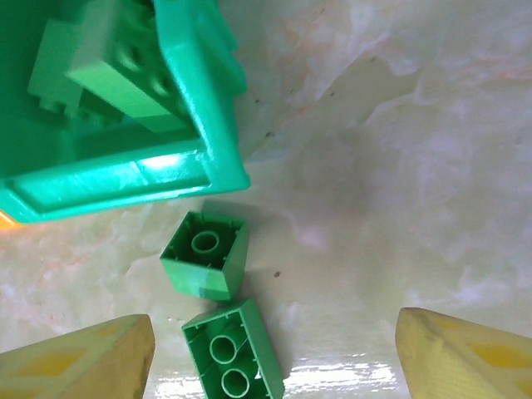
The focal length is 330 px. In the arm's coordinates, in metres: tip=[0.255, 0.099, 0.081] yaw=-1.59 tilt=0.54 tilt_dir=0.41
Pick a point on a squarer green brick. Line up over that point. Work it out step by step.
Squarer green brick: at (119, 64)
Where the gripper would land: (308, 280)
Gap right in the image ≈ -0.054 m
Gap up in the image ≈ 0.086 m
Image right, in the arm's axes = (cos(yaw), sin(yaw)) = (cos(-1.59), sin(-1.59)) = (-0.019, -1.000)
Image up, in the arm's axes = (-sin(yaw), cos(yaw)) = (1.000, -0.019)
Move = gap right × image right + gap up × image up = -0.054 × (-0.019, -1.000) + 0.086 × (1.000, -0.019) = (0.087, 0.052) m
Target = tip + move = (0.255, 0.099) + (0.087, 0.052) = (0.342, 0.151) m
Length of the move = √(0.087² + 0.052²) = 0.101 m
Lined up already (within 0.02 m)? 0.101 ≥ 0.02, so no
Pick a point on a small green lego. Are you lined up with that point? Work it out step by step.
Small green lego: at (61, 95)
Where the gripper would land: (308, 280)
Gap right in the image ≈ -0.112 m
Gap up in the image ≈ 0.093 m
Image right, in the arm's axes = (cos(yaw), sin(yaw)) = (cos(-1.59), sin(-1.59)) = (-0.019, -1.000)
Image up, in the arm's axes = (-sin(yaw), cos(yaw)) = (1.000, -0.019)
Move = gap right × image right + gap up × image up = -0.112 × (-0.019, -1.000) + 0.093 × (1.000, -0.019) = (0.095, 0.110) m
Target = tip + move = (0.255, 0.099) + (0.095, 0.110) = (0.350, 0.209) m
Length of the move = √(0.095² + 0.110²) = 0.145 m
Lined up (within 0.02 m)? 0.145 ≥ 0.02, so no
